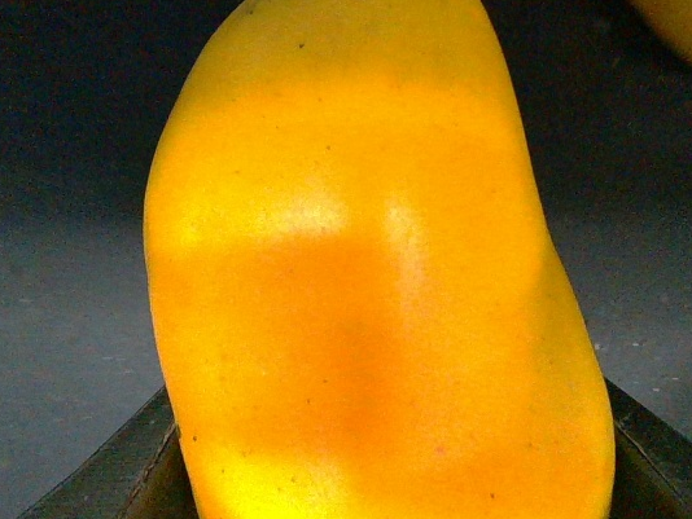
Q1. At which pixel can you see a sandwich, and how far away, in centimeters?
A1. Sandwich not visible.

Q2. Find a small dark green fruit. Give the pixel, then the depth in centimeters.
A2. Not in frame.

